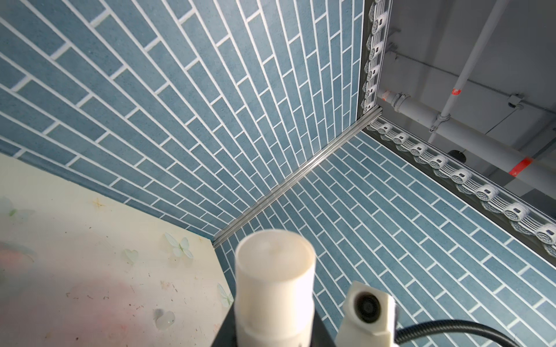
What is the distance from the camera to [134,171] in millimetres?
507

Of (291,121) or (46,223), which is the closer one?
(46,223)

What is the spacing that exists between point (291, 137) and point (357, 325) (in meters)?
0.636

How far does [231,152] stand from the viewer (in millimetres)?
631

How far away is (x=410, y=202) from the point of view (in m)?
0.694

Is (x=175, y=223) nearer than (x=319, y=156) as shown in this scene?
Yes

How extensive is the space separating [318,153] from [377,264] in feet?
1.524

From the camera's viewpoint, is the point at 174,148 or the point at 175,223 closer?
the point at 174,148

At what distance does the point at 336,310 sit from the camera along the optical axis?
0.643 meters

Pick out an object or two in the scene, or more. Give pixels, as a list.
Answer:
- glue stick (274, 288)

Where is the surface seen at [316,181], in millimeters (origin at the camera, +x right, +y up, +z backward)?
(199, 31, -853)

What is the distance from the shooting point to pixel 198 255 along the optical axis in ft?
2.261

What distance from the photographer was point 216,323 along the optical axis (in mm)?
550

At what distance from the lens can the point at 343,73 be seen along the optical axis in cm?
65.6

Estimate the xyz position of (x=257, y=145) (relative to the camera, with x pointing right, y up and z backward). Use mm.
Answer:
(-47, 139, -668)

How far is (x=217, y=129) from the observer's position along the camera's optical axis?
55.2 cm

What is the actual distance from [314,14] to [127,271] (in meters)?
0.707

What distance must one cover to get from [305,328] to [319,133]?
0.802 meters
